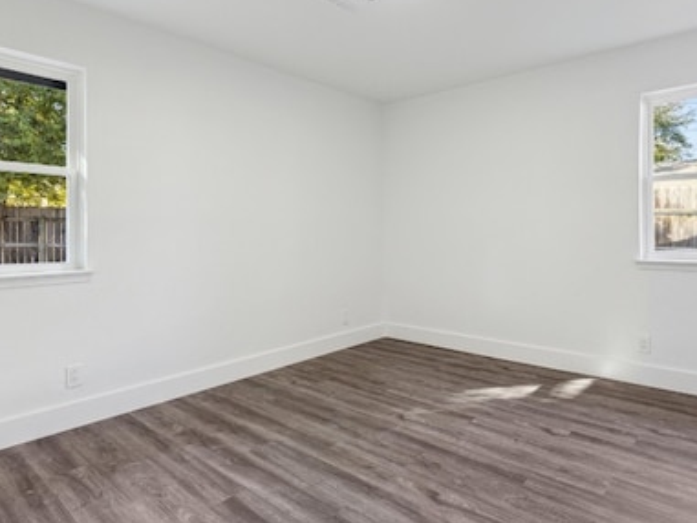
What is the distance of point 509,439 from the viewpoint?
273 centimetres

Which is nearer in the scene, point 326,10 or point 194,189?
point 326,10

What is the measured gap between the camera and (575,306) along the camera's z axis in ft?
12.6

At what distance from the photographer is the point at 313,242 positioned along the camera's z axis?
4.57 meters

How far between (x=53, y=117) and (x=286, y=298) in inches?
87.3

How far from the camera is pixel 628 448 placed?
2558 millimetres

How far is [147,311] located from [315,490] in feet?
5.99

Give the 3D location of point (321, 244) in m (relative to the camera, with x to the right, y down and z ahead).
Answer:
(-0.25, -0.18, 4.64)

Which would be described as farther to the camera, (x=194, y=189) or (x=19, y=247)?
(x=194, y=189)

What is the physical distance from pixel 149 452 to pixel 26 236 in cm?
150

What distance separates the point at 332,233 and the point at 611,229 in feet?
8.34

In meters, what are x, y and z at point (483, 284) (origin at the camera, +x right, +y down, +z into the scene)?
(1.33, 0.21, 4.49)

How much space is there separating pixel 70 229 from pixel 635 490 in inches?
138

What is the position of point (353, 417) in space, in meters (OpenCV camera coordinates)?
(0.05, 1.01, 3.14)

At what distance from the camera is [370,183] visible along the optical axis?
515cm

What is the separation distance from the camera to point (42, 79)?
3006 millimetres

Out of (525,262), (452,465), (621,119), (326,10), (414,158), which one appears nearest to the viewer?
(452,465)

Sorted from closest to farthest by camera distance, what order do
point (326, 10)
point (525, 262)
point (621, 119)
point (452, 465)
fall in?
point (452, 465) → point (326, 10) → point (621, 119) → point (525, 262)

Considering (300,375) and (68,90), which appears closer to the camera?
(68,90)

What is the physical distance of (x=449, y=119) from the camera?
15.2ft

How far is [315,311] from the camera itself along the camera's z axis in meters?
4.62

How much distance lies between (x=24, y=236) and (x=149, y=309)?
0.87 metres

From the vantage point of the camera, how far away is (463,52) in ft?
11.8
